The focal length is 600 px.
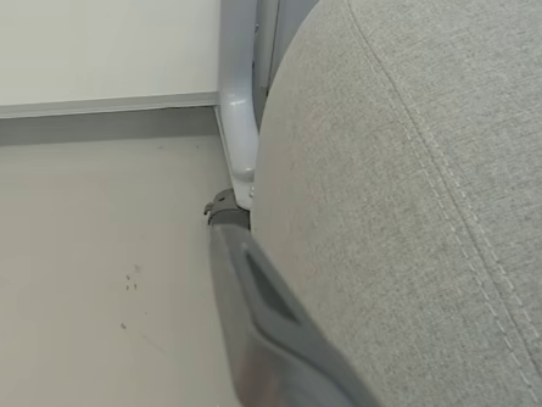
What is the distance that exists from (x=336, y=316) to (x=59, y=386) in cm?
33.7

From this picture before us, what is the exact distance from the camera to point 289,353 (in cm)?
8.4

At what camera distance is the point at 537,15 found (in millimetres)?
347

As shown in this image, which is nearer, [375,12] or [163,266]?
[375,12]

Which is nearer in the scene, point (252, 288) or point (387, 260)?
point (252, 288)

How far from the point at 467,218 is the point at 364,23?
6.58 inches

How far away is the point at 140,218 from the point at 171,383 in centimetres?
21.7

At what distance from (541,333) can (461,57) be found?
15.4 centimetres

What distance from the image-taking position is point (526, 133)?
0.288 meters

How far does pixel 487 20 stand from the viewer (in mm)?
352

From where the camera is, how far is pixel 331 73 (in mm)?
387

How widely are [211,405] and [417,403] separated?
13.07 inches

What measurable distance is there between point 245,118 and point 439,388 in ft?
1.725

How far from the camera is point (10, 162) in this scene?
0.756 m

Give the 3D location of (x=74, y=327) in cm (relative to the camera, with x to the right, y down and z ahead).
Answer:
(-19.2, 12.7, 58.2)

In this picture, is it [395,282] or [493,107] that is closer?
[395,282]

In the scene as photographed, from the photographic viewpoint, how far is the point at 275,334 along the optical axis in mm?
87

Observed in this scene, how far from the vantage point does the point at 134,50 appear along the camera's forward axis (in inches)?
28.17

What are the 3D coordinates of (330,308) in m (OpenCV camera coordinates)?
(0.026, 0.051, 0.315)

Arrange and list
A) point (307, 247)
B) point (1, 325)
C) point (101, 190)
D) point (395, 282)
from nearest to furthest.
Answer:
1. point (395, 282)
2. point (307, 247)
3. point (1, 325)
4. point (101, 190)

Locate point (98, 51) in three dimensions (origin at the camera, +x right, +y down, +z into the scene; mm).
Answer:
(-204, -186, 707)

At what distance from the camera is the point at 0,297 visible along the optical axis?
59.6 centimetres

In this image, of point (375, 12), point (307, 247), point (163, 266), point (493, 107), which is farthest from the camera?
point (163, 266)
